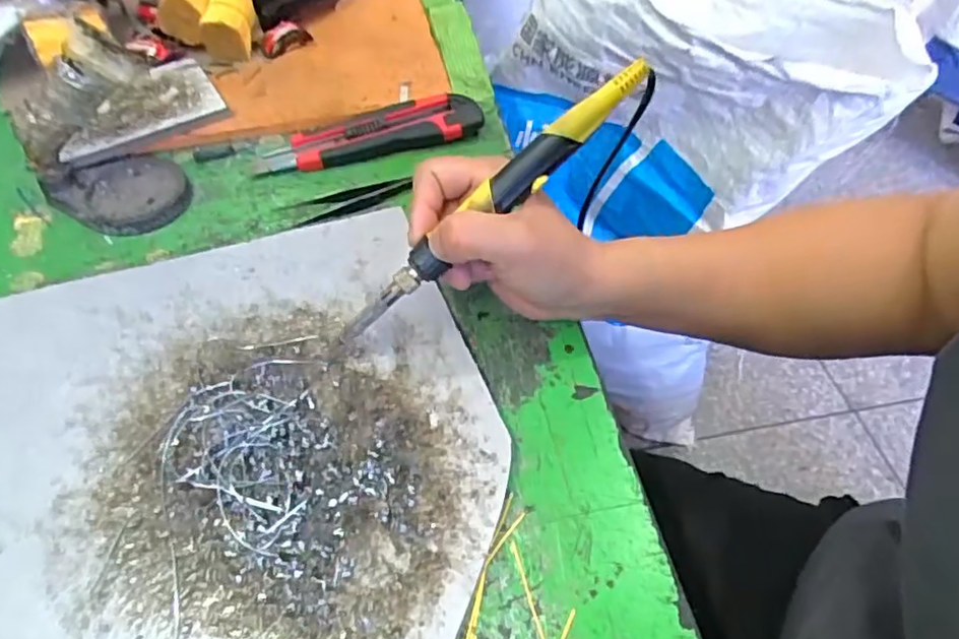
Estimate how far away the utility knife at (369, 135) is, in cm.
44.6
